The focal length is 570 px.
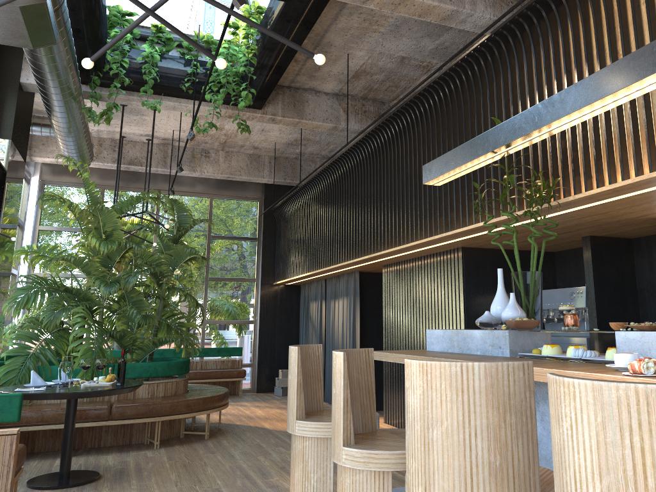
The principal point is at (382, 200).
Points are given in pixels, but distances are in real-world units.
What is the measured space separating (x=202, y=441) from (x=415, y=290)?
9.51 ft

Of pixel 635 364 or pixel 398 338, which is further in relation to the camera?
pixel 398 338

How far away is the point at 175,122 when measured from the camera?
9.14 metres

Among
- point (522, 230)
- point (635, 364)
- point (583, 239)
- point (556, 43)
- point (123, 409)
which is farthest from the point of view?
point (123, 409)

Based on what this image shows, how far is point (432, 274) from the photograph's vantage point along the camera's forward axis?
6459 mm

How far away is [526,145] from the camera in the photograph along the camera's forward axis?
11.5ft

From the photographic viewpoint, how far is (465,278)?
5.89 metres

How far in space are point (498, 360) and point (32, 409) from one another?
15.8 feet

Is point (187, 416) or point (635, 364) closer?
point (635, 364)

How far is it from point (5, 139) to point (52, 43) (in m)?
2.52

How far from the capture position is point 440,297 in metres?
6.26

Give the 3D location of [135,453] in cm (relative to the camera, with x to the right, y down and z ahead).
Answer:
(-246, 253, 569)

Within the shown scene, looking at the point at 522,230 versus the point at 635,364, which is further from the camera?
the point at 522,230

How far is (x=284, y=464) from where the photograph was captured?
5.19 metres

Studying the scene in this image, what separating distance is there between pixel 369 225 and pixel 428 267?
36.4 inches

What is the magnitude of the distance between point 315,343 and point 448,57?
5.57 metres

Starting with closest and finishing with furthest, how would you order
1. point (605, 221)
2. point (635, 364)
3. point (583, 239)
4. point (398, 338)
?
point (635, 364) → point (605, 221) → point (583, 239) → point (398, 338)

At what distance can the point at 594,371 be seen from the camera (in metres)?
2.23

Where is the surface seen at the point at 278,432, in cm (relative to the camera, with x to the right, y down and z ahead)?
(-122, 274, 672)

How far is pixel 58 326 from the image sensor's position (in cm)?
708

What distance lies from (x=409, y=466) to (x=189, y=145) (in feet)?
30.5

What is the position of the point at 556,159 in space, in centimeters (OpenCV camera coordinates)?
(122, -29, 400)

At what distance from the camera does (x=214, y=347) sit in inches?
423
